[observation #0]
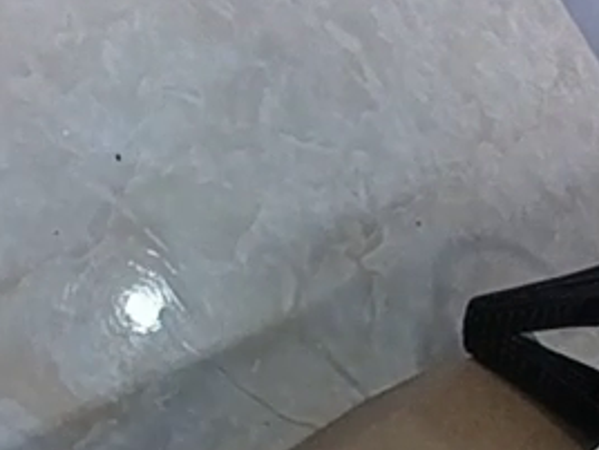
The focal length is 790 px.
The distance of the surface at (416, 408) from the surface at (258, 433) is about 0.092 m.
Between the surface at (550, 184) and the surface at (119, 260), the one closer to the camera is the surface at (119, 260).
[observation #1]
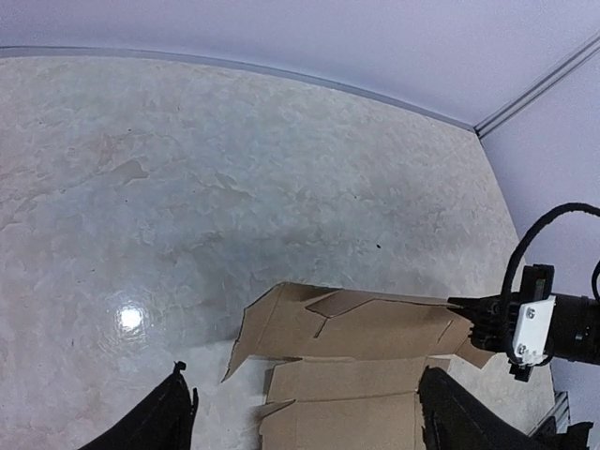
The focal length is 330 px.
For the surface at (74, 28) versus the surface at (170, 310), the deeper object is the surface at (74, 28).
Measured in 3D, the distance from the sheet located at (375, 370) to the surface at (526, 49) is 0.690 m.
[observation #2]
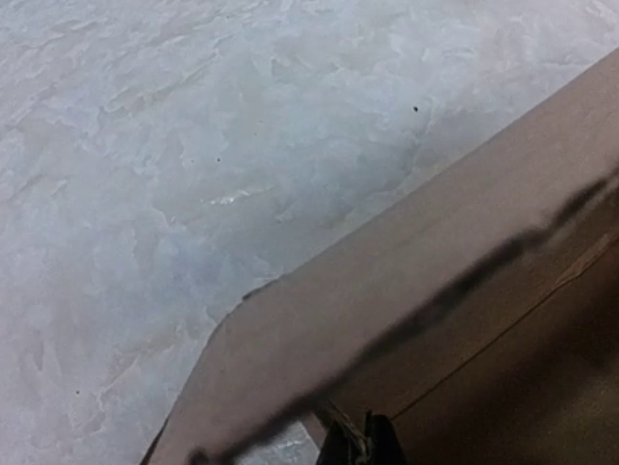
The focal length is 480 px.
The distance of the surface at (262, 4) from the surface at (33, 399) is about 0.271 m.
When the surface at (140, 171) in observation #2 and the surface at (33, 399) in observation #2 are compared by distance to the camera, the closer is the surface at (33, 399) in observation #2.
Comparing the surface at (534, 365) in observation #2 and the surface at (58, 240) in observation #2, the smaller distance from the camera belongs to the surface at (534, 365) in observation #2.
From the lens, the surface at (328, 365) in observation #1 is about 0.343 m away.
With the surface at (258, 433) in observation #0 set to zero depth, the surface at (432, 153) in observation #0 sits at 0.145 m.
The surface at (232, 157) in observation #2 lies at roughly 0.239 m from the camera.
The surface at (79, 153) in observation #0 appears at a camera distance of 0.311 m.
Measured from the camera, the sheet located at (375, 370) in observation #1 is 0.365 m away.
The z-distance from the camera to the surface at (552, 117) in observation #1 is 0.624 m.
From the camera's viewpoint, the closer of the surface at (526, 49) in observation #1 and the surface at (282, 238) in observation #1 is the surface at (282, 238) in observation #1.
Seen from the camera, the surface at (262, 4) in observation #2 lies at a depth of 0.294 m.
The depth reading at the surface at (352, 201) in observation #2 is 0.221 m.
